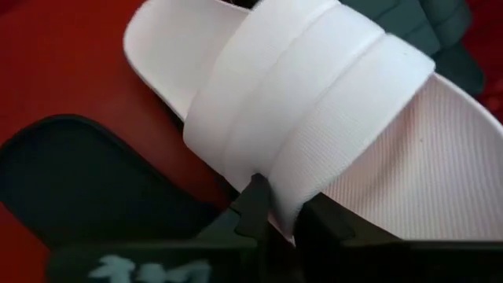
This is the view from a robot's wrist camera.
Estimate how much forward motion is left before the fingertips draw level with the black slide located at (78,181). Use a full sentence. Along the gripper's pointing direction, the black slide located at (78,181) lies ahead of the fingertips by 2.7 inches.
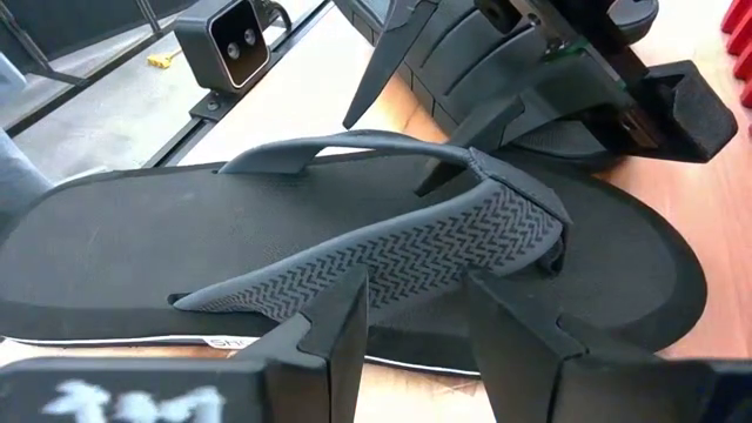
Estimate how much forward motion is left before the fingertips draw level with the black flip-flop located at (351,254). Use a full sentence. Along the gripper's pointing direction, the black flip-flop located at (351,254) lies ahead of the fingertips by 0.4 inches.
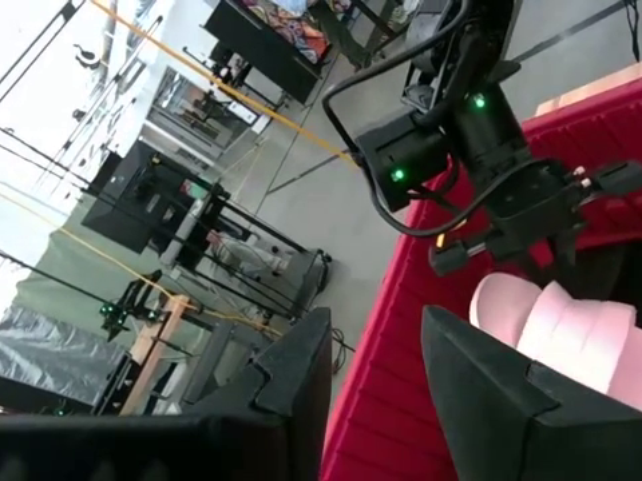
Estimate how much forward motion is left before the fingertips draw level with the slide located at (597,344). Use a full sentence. Along the gripper's pointing direction, the slide located at (597,344) lies ahead of the fingertips by 9.0 inches.
